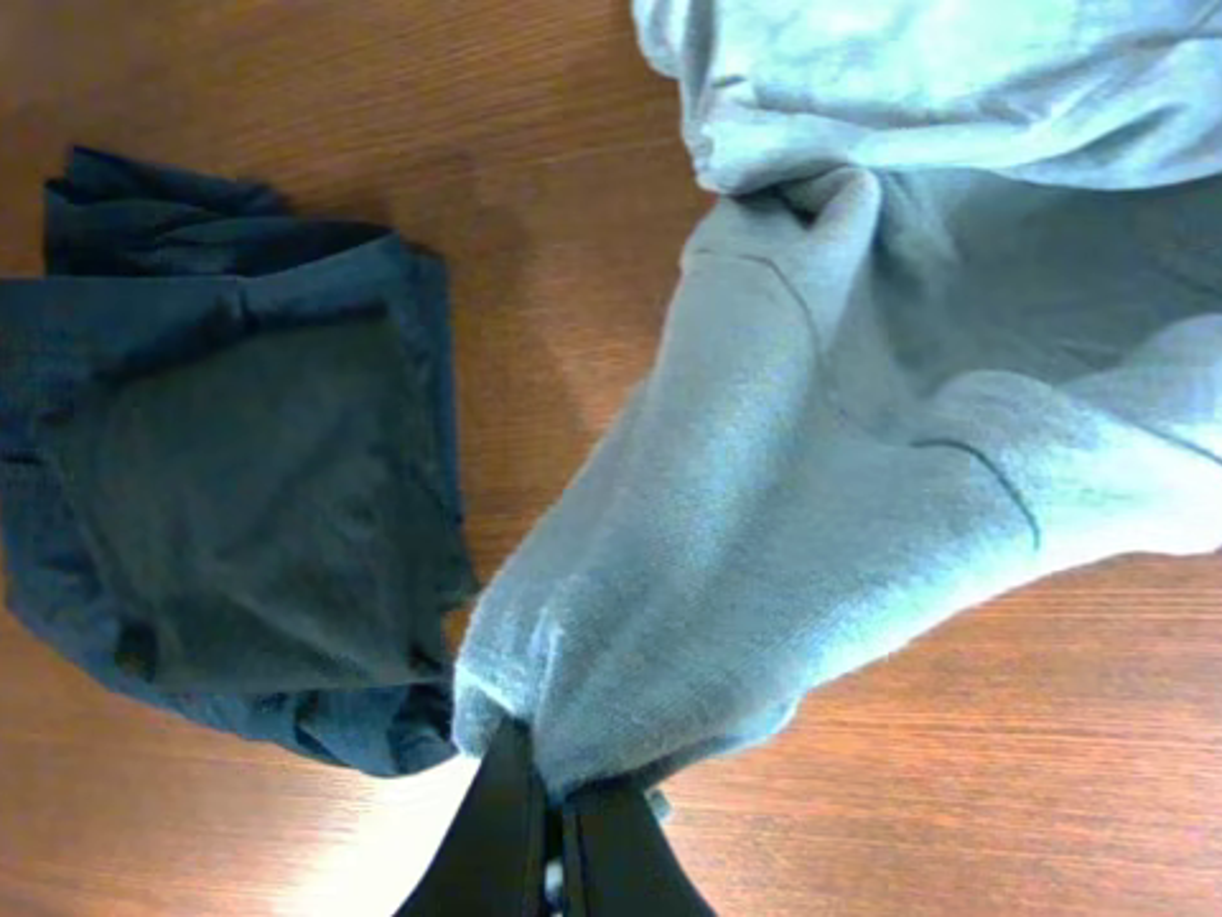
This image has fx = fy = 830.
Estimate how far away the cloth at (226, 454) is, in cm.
38.6
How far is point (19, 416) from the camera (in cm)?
41.3
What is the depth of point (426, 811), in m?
0.407
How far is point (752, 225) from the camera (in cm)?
25.3
